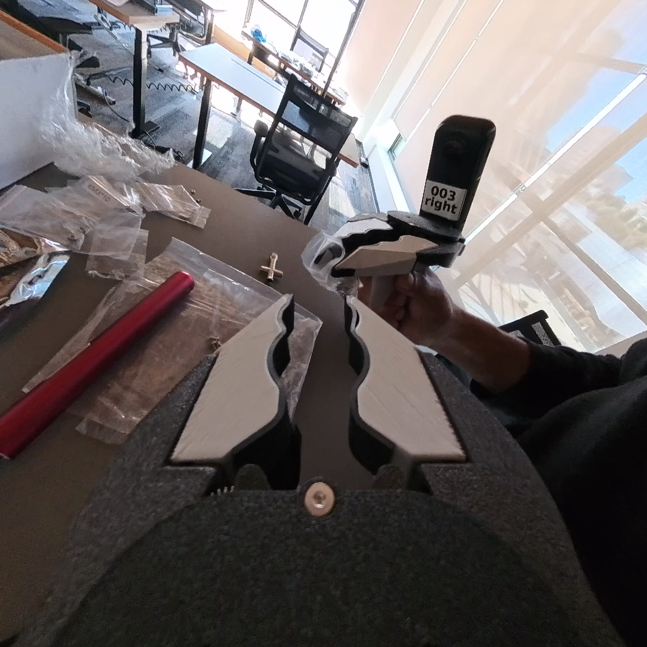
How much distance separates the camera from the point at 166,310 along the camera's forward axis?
224 millimetres

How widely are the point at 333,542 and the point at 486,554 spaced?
25mm

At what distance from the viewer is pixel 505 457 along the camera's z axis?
0.063 m

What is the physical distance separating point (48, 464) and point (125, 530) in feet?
0.509

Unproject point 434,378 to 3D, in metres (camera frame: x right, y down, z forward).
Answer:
(0.034, 0.017, 0.084)

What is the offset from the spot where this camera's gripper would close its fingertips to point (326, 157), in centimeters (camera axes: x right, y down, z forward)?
(2.2, -124.7, 190.6)

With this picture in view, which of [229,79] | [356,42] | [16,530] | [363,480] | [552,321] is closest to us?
[16,530]

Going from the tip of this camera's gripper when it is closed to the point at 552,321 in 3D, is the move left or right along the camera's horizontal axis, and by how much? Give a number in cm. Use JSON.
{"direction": "right", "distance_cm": 129.6}

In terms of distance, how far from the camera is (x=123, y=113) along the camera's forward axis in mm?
2134

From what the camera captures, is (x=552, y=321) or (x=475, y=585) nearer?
(x=475, y=585)

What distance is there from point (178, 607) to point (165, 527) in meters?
0.012

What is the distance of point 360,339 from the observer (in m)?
0.101

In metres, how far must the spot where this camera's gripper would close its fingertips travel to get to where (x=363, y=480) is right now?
0.171

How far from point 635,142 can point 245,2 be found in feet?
18.433

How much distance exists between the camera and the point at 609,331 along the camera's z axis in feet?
4.307

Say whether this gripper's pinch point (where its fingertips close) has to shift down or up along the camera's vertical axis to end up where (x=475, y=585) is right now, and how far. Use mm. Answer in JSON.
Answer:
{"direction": "down", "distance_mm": 55}

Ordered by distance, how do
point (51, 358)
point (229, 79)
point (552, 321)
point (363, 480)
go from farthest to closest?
point (229, 79)
point (552, 321)
point (363, 480)
point (51, 358)

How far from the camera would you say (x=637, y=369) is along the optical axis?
280 millimetres

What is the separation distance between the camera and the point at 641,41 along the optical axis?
4.896 feet

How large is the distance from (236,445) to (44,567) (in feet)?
0.508

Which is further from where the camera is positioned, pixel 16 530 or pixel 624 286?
pixel 624 286

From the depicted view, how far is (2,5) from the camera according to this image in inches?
47.36

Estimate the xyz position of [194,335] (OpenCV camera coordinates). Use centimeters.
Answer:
(-11.1, 1.0, 23.3)

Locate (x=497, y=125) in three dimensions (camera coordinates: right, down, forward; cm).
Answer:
(147.2, -167.8, 230.1)

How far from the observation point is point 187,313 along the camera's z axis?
0.793ft

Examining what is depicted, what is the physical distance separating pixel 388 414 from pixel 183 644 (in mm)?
54

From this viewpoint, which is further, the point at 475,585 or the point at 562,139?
the point at 562,139
